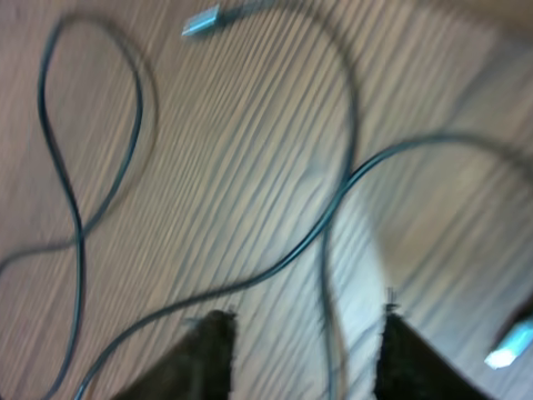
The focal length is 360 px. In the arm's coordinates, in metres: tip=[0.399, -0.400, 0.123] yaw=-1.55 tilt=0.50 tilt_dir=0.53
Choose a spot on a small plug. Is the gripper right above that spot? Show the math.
Small plug: at (525, 331)
Spot straight below the gripper: (366, 258)
Error right in the picture ≈ 0.084 m
Error up in the picture ≈ -0.035 m
Picture right, in the arm's axes = (cos(yaw), sin(yaw)) = (cos(-1.55), sin(-1.55)) = (0.021, -1.000)
Picture up, in the arm's axes = (-sin(yaw), cos(yaw)) = (1.000, 0.021)
Move = error right × picture right + error up × picture up = 0.084 × (0.021, -1.000) + (-0.035) × (1.000, 0.021) = (-0.033, -0.085) m
Goal = tip + move = (0.399, -0.400) + (-0.033, -0.085) = (0.366, -0.485) m
Length of the move = √((-0.033)² + (-0.085)²) = 0.091 m
Lined up (within 0.02 m)? 0.091 ≥ 0.02, so no
